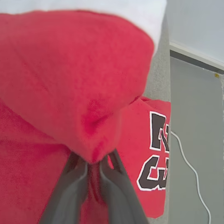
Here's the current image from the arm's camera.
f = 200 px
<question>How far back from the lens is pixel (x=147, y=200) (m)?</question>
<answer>0.232 m</answer>
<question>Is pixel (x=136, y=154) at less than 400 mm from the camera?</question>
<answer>yes</answer>
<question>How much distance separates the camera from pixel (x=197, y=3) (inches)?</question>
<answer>21.5 in</answer>
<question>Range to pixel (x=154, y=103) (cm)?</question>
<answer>26.7 cm</answer>
